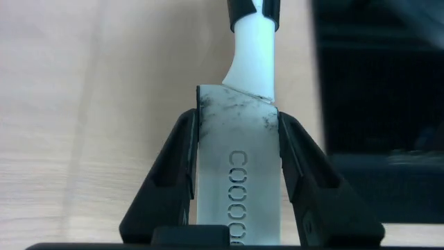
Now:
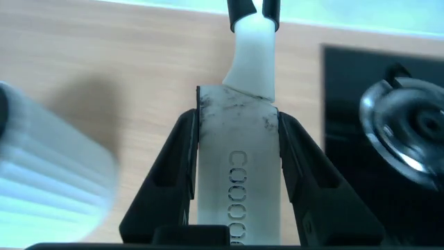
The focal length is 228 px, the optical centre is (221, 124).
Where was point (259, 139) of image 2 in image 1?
moved
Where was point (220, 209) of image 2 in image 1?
moved
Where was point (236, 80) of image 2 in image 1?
moved
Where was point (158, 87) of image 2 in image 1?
out of view
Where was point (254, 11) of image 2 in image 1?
moved
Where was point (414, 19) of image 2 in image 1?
out of view
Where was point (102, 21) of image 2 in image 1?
out of view
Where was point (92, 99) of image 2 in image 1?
out of view
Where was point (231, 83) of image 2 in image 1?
moved
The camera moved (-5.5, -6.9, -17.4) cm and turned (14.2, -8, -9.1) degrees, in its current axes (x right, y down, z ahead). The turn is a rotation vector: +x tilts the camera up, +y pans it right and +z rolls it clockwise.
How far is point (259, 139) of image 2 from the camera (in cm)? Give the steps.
In image 1: it moved, so can't triangulate
Estimated depth ≈ 12.3 cm
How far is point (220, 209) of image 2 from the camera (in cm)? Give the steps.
In image 1: it moved, so can't triangulate
Estimated depth ≈ 11.6 cm
